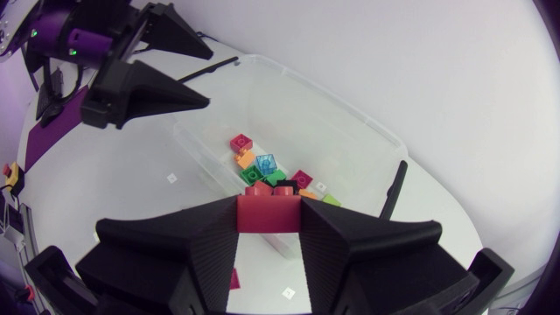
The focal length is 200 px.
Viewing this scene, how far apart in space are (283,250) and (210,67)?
27.8 cm

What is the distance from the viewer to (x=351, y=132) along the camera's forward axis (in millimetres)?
261

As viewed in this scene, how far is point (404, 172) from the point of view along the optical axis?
18.4 centimetres

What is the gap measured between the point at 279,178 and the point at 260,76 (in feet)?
0.57

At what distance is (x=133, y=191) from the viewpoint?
0.30m

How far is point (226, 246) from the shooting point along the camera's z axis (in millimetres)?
72

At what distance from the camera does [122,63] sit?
0.10 metres

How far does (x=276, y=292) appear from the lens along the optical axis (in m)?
0.24

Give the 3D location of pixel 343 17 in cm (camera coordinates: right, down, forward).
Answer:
(18.1, -33.1, 40.2)

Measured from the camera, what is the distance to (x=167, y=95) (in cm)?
13.5

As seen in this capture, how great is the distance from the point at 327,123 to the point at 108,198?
1.377 feet

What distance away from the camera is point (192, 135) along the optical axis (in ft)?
0.59

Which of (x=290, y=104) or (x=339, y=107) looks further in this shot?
(x=290, y=104)

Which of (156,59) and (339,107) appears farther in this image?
(156,59)

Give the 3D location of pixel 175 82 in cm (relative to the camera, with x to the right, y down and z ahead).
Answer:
(-7.5, -5.0, 13.5)

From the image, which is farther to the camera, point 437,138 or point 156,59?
point 156,59

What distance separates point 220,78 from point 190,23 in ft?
2.69
